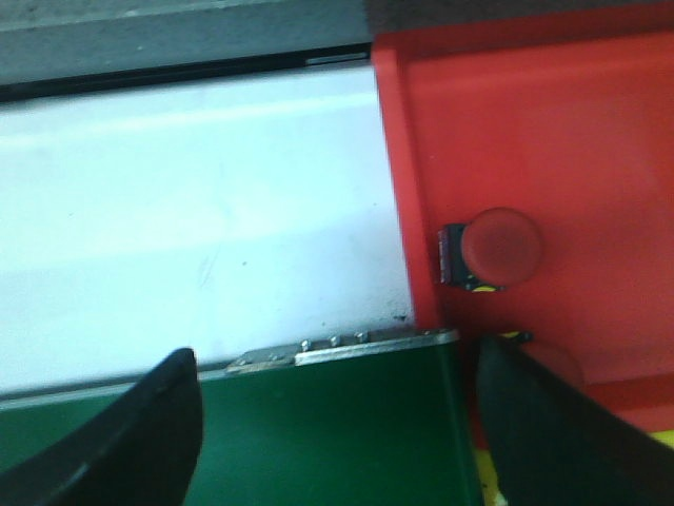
Tell me the distance between the camera and the belt at (337, 432). Measure in cm.
23.9 cm.
Would the red tray at (528, 137) be farther from the viewpoint than the red button at (497, 249)? (Y/N)
Y
the depth at the surface at (488, 51) in cm?
Maybe 32.6 cm.
Tell me the distance from the viewpoint to the surface at (449, 17). Measure in cm.
26.7 cm.
How far does the camera sit from the surface at (621, 289) in cm?
I'd say 31.4 cm.
Quick one: the surface at (316, 74) or the surface at (513, 424), which is farther out from the camera?
My answer is the surface at (316, 74).
What's the distance from my viewpoint to the surface at (354, 93) in cm?
The camera is 32.9 cm from the surface at (354, 93).
